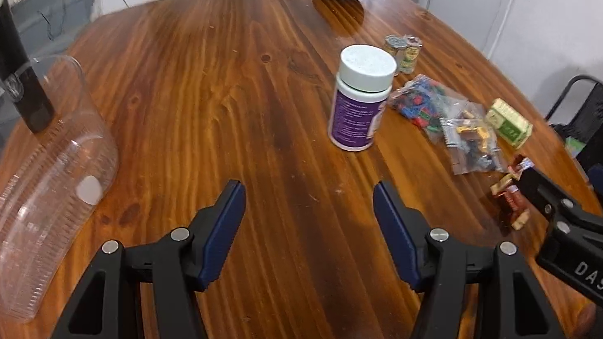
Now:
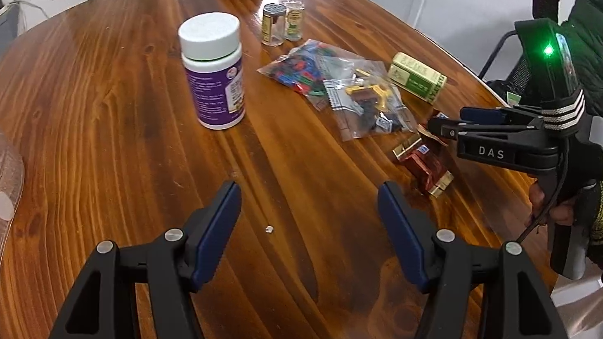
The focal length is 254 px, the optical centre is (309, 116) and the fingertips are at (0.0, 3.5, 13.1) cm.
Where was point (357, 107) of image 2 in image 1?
[465, 145]
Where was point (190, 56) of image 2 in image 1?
[351, 84]
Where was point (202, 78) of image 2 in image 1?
[358, 106]
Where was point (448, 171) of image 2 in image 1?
[527, 209]
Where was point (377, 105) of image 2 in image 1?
[479, 146]
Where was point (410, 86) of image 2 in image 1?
[503, 130]
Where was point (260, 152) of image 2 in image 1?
[388, 176]
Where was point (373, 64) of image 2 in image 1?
[475, 106]
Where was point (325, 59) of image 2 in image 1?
[439, 97]
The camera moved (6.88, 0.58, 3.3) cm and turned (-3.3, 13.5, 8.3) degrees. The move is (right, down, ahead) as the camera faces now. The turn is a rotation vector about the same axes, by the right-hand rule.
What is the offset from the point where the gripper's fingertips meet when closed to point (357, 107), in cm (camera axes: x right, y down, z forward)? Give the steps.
Same point in image 1: (465, 145)
Lens distortion: too large to triangulate
Depth ≈ 25.1 cm
Right of the camera = (x - centre x) · depth / focal length = (357 - 309) · 25.1 / 254 = 4.7 cm
Down from the camera = (y - centre y) · depth / focal length = (107 - 116) · 25.1 / 254 = -0.9 cm
From the fingertips = (right, down, depth) - fingertips = (4.7, -0.9, 25.1) - (0.0, 3.5, 13.1) = (4.7, -4.4, 12.0) cm
If I closed now, would that point be between the fingertips? no
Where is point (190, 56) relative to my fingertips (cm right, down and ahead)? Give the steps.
Same point in image 1: (351, 84)
Lens distortion: too large to triangulate
Depth ≈ 16.7 cm
Right of the camera ≈ -8.6 cm
Down from the camera ≈ -4.4 cm
From the fingertips = (right, down, depth) - fingertips = (-8.6, -4.4, 16.7) - (0.0, 3.5, 13.1) = (-8.6, -7.9, 3.6) cm
If I closed now, would that point be between the fingertips? no
